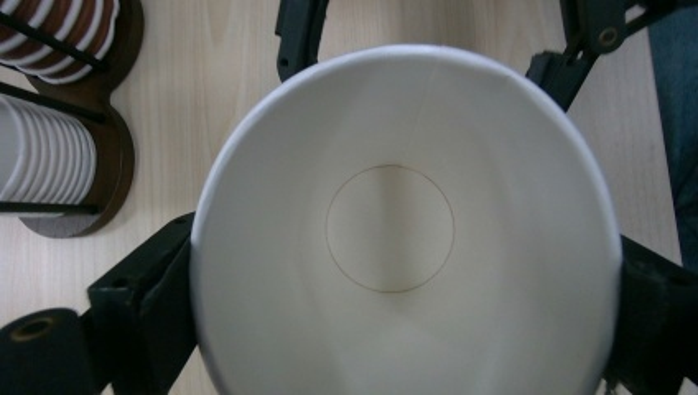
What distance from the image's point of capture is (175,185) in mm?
247

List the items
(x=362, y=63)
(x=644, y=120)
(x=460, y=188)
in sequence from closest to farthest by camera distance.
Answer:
(x=362, y=63), (x=460, y=188), (x=644, y=120)

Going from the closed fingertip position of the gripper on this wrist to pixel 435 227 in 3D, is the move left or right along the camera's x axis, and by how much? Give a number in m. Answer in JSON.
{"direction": "right", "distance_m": 0.025}

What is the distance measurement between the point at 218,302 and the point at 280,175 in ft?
0.110

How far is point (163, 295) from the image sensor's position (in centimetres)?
6.7

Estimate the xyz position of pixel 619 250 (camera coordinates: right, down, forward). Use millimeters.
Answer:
(53, 10, 69)

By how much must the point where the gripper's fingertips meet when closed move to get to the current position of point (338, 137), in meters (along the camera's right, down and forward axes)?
(-0.012, -0.024, -0.018)

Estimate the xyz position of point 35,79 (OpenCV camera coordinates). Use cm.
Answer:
(-23.5, -8.9, 26.5)

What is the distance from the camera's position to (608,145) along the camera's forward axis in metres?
0.188

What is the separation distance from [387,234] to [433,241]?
1.9 centimetres

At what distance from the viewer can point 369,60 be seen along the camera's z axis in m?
0.071

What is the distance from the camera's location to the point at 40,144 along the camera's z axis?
8.40 inches

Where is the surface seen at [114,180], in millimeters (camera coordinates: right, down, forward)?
(-162, -12, 245)

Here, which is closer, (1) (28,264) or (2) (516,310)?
(2) (516,310)

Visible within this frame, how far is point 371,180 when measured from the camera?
0.474 ft

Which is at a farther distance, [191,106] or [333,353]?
[191,106]

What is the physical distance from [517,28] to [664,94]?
0.122m

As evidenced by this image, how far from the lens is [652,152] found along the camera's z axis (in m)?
0.183

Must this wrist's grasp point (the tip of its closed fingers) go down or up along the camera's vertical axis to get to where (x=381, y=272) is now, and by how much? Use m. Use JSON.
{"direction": "down", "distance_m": 0.024}

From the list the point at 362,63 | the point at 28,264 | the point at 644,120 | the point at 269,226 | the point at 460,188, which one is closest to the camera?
the point at 362,63

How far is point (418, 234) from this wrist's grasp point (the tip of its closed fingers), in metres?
0.039

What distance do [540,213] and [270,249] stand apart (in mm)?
69

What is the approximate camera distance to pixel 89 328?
0.061m

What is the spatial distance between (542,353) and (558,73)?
3.33 inches

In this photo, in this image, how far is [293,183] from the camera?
101 millimetres

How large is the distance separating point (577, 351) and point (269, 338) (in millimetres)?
70

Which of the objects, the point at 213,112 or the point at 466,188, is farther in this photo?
the point at 213,112
